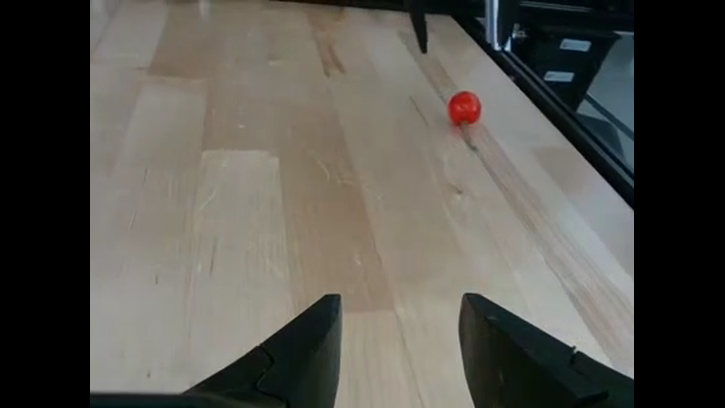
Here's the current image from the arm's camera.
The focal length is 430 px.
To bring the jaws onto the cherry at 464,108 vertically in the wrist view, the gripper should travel 0.040 metres up.
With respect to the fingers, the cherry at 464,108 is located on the right.
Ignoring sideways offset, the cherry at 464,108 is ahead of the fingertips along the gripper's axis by 0.247 metres.
